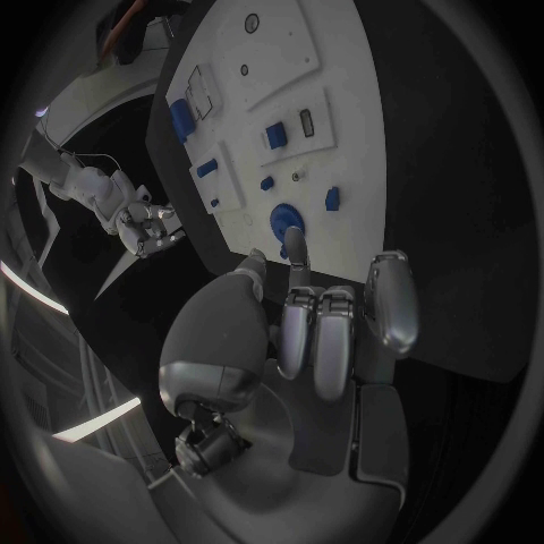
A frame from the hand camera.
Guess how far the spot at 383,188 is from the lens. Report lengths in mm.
Around 131mm
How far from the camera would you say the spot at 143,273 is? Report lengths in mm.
Around 1032mm
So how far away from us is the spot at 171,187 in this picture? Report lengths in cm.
Around 48.3cm
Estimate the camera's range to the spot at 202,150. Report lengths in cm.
Around 26.5cm
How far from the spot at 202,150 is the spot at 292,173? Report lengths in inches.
Around 8.9in
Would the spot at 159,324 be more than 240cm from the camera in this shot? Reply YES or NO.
NO
